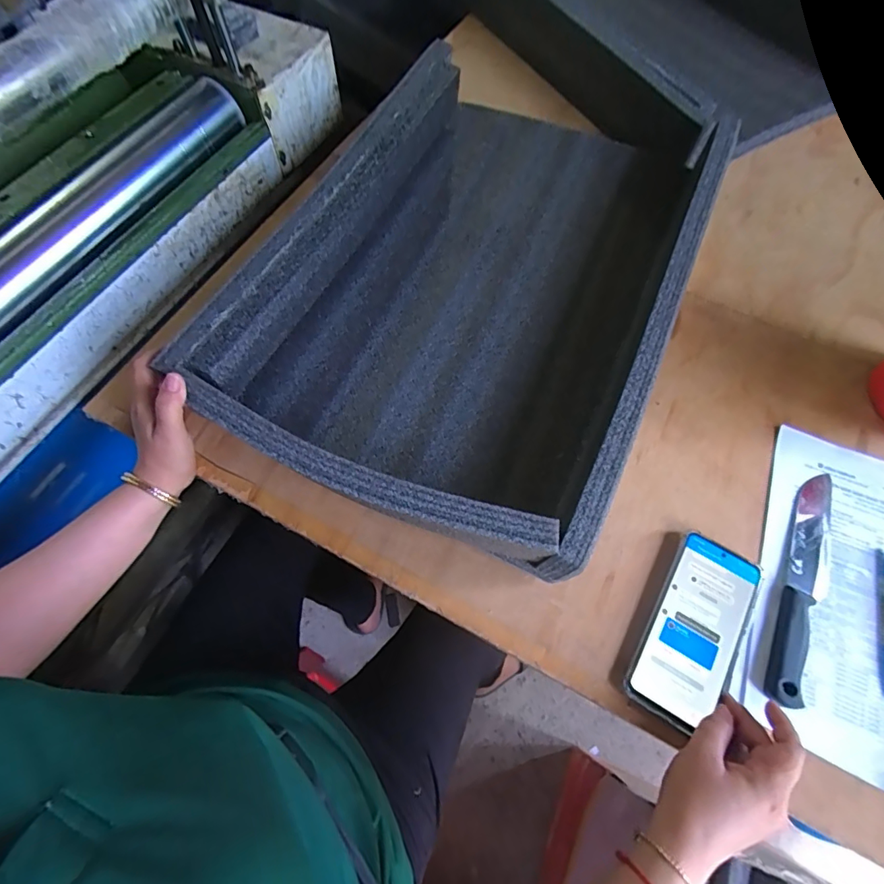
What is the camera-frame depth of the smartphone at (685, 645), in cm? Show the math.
Opposite edges: (731, 550), (661, 718)
Actual size across the line of sight ≈ 16.4 cm
Size in pixels = sqrt((731 - 661)^2 + (718 - 550)^2) = 182 px
Focal length ≈ 460 px
Distance from the camera = focal length * actual size / size in pixels = 460 * 16.4 / 182 = 41.5 cm
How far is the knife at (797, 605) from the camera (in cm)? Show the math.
Opposite edges: (822, 474), (784, 707)
Actual size across the line of sight ≈ 22.4 cm
Size in pixels = sqrt((822 - 784)^2 + (707 - 474)^2) = 236 px
Distance from the camera = focal length * actual size / size in pixels = 460 * 22.4 / 236 = 43.7 cm
